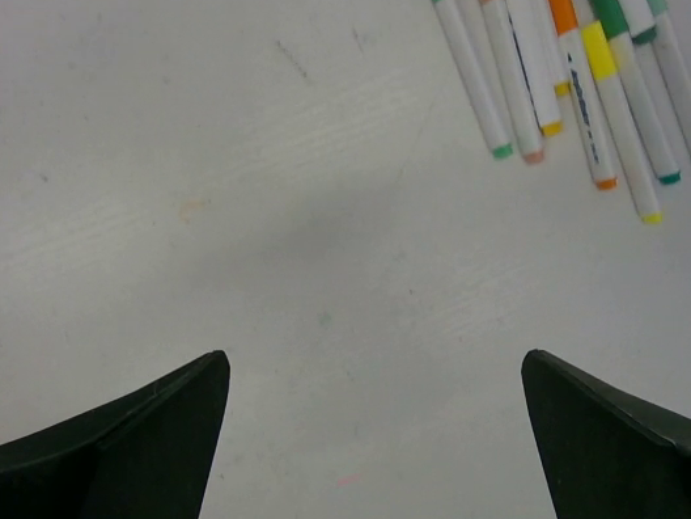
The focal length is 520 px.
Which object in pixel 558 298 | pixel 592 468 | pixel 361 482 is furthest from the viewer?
pixel 361 482

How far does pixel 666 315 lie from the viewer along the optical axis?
31.7 centimetres

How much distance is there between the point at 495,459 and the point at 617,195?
0.614 ft

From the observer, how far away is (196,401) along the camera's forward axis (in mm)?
124

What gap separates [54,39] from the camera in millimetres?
293

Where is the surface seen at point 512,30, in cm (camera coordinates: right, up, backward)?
(9.3, 12.6, -28.3)

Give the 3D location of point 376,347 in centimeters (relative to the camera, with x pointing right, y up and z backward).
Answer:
(2.0, -5.6, -32.1)

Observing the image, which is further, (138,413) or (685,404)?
(685,404)

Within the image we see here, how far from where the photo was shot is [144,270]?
12.35 inches

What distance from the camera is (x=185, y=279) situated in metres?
0.315

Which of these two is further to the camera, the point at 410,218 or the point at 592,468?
the point at 410,218

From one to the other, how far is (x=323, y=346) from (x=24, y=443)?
0.239 metres

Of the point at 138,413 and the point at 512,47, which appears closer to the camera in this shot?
the point at 138,413

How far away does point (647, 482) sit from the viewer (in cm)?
7.8

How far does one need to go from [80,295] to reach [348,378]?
0.169 meters

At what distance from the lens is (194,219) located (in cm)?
30.9

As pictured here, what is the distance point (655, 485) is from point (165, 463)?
3.59 inches

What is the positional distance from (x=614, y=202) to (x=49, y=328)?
35.2cm

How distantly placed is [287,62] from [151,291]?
0.511 ft

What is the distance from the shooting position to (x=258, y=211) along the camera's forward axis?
0.308m

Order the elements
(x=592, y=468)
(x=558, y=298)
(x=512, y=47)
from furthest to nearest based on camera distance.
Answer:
(x=558, y=298) > (x=512, y=47) > (x=592, y=468)

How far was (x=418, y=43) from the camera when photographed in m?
0.291

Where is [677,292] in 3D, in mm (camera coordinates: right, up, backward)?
(213, -21, -314)
